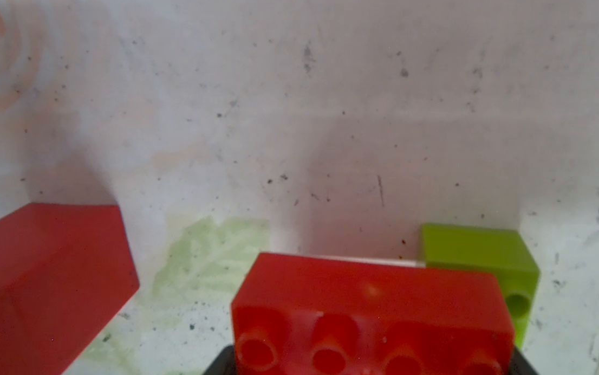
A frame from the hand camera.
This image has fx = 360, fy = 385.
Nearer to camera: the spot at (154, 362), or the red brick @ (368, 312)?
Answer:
The red brick @ (368, 312), by the look of it.
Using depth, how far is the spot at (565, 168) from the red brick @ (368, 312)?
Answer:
About 2.9 in.
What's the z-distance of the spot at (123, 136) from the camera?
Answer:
That's 5.0 in.
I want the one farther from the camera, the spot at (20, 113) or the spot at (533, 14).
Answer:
Probably the spot at (20, 113).
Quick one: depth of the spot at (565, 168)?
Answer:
3.8 in or so.
